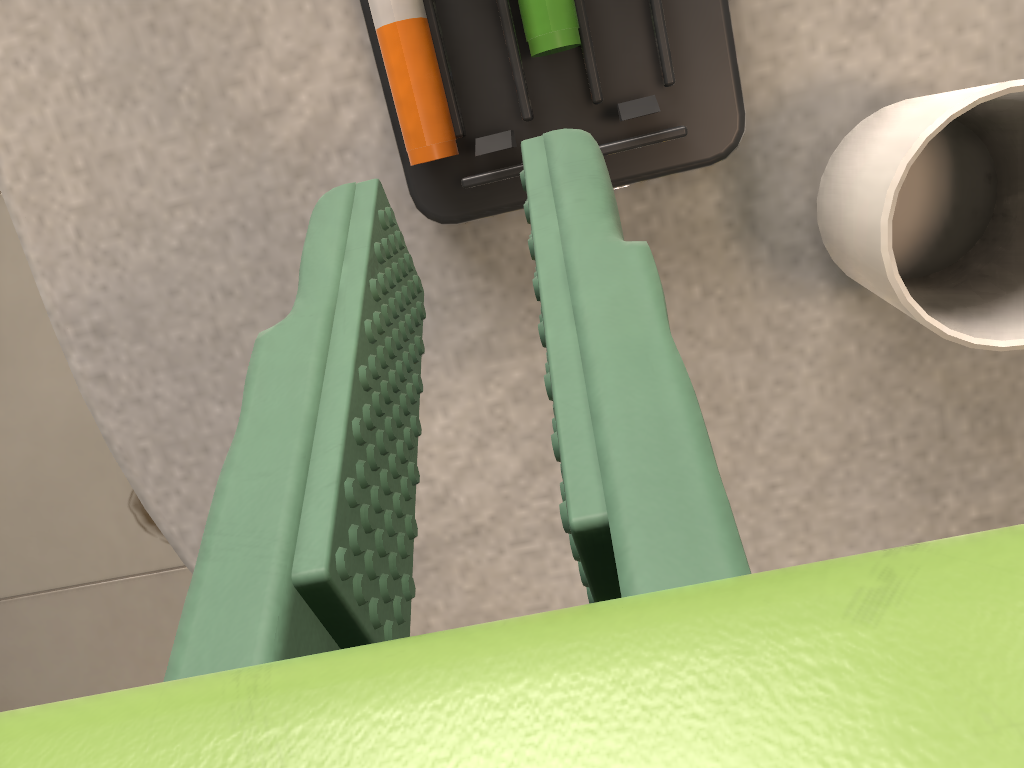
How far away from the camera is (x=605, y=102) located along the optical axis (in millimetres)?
241

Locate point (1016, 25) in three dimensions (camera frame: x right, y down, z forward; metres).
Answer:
(0.142, -0.101, 0.241)

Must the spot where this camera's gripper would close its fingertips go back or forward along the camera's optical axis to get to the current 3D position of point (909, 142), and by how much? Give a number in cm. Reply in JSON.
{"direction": "forward", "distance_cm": 4.8}

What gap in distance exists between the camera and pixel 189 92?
0.266 meters

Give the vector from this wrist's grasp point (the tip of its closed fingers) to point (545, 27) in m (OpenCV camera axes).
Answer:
(0.016, -0.059, 0.082)

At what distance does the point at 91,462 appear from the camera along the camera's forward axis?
4.251 ft

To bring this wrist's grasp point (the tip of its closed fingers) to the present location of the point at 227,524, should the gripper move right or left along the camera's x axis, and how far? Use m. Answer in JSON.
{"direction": "left", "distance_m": 0.019}

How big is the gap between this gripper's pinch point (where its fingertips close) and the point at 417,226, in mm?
132

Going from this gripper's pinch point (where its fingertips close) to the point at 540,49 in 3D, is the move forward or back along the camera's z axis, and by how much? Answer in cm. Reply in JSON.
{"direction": "forward", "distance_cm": 8.5}

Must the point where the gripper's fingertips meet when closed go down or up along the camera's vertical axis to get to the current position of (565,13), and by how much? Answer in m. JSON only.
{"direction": "up", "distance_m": 0.062}

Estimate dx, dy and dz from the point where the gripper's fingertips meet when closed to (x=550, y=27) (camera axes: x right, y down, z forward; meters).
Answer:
(0.017, -0.058, 0.082)

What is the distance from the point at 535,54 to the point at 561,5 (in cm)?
1.4

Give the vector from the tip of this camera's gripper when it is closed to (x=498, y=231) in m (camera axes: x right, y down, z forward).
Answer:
(0.003, -0.013, 0.128)

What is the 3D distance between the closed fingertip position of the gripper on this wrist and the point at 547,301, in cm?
5.6

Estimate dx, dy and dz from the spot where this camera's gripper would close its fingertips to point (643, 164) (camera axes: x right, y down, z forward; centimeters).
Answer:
(4.5, -2.8, 10.3)

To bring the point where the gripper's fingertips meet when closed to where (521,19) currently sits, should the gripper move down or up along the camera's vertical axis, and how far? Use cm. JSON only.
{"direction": "up", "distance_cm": 6.6}

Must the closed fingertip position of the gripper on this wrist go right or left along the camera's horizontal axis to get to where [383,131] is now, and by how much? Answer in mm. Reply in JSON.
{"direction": "left", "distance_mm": 32}

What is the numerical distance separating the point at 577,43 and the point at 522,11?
1.7cm

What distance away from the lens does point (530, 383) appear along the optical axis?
0.927 ft
